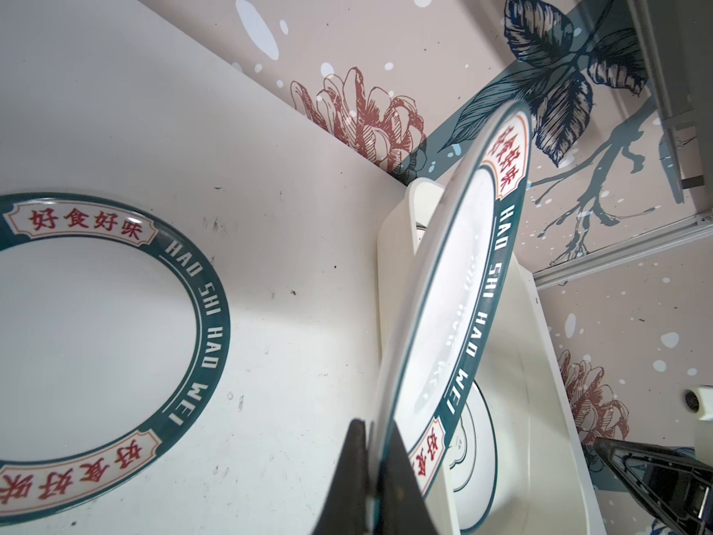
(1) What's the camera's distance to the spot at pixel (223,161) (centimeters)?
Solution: 32.7 centimeters
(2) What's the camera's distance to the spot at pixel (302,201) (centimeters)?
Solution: 38.1 centimeters
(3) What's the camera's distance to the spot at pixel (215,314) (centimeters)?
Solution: 25.6 centimeters
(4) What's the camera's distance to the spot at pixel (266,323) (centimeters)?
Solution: 29.6 centimeters
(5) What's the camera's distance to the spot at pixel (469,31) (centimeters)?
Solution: 36.8 centimeters
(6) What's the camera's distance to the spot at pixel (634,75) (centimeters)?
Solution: 41.2 centimeters
